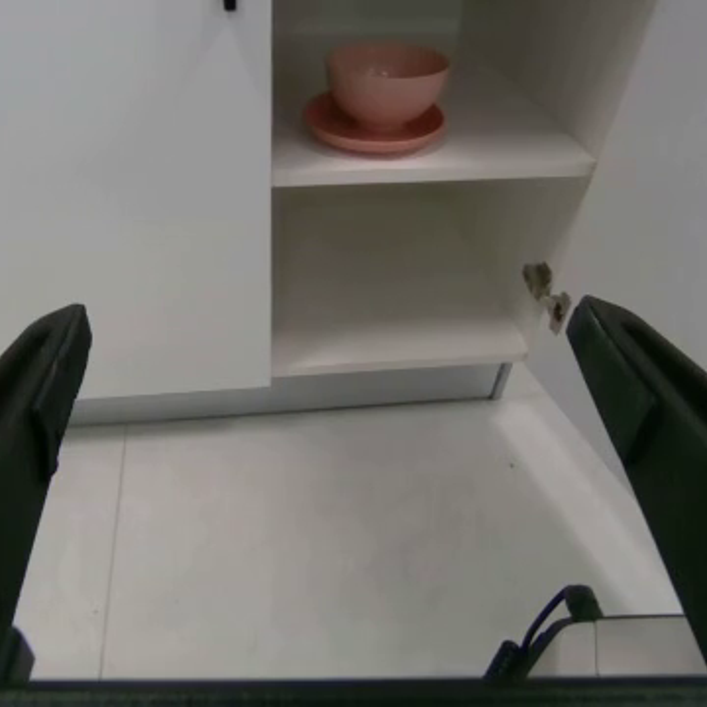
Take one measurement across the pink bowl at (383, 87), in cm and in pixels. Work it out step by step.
Real size ≈ 12.7 cm
Opposite edges: (330, 87), (442, 87)
Size in pixels = 442 - 330 = 112 px
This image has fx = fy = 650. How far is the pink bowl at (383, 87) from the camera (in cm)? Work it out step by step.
Distance from the camera = focal length × real size / size in pixels = 650 × 12.7 / 112 = 73.7 cm
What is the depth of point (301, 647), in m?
0.731
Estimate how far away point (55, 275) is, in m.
0.727
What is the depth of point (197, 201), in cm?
68.9
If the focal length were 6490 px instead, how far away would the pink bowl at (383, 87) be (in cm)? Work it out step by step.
Distance from the camera = focal length × real size / size in pixels = 6490 × 12.7 / 112 = 735.9 cm
